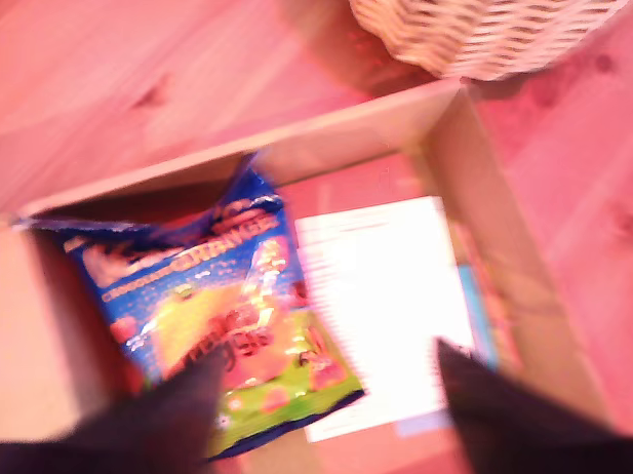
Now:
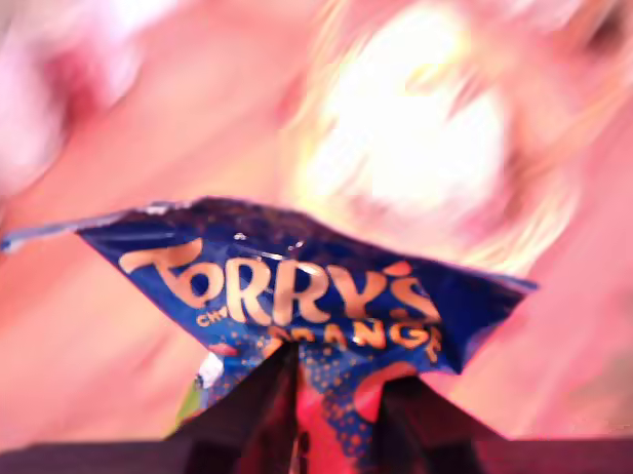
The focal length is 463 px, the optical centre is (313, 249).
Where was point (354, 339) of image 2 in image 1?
moved
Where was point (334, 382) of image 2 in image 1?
moved
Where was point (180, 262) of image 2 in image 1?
moved
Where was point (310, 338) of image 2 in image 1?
moved
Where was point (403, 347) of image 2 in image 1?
moved
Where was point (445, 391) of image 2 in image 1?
[534, 166]
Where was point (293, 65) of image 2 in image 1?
out of view
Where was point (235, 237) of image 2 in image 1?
moved
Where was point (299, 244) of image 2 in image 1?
moved
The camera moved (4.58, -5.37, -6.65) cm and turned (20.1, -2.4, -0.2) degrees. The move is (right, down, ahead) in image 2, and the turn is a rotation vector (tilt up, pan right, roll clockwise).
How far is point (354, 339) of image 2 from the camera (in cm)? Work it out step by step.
In image 1: it moved, so can't triangulate
Depth by eye: about 10.0 cm
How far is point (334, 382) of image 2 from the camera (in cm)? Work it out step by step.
In image 1: it moved, so can't triangulate
Depth by eye: about 9.8 cm
